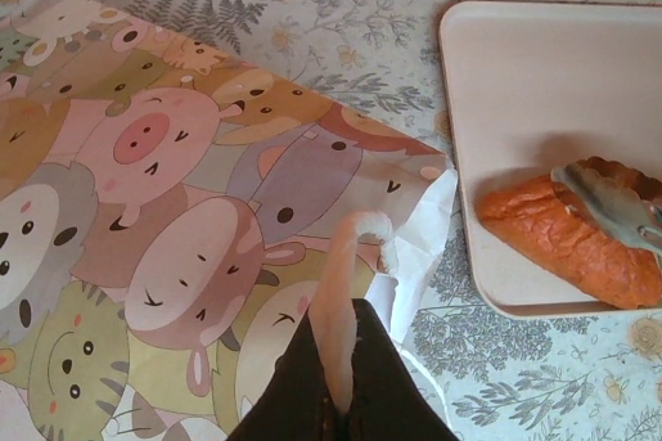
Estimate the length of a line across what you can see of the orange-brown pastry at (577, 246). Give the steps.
Real span ≈ 13.4 cm
Opposite edges: (501, 190), (653, 303)
Span in pixels = sqrt((653 - 501)^2 + (303 - 190)^2) = 189 px
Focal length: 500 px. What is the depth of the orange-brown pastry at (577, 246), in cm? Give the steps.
Distance from the camera = focal length * real span / span in pixels = 500 * 13.4 / 189 = 35.4 cm
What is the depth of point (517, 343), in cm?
36.5
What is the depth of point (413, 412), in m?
0.06
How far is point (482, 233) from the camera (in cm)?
38.6
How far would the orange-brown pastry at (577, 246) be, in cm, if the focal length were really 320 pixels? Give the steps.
Distance from the camera = focal length * real span / span in pixels = 320 * 13.4 / 189 = 22.7 cm
